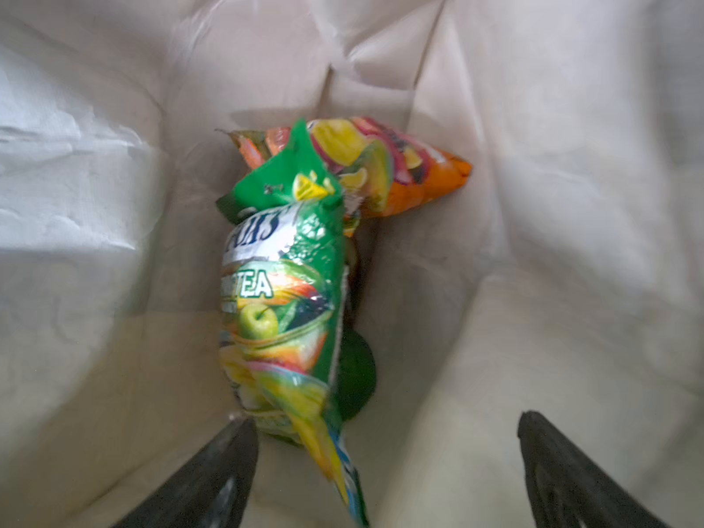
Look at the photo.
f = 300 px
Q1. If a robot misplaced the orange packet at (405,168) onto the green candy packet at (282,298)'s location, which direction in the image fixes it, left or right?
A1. right

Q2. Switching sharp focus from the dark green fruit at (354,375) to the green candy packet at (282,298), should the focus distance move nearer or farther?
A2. nearer

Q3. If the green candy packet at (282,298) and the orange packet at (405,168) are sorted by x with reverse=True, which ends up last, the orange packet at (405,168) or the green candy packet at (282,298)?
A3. the green candy packet

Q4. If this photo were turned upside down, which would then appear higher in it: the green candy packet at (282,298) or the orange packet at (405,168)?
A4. the green candy packet

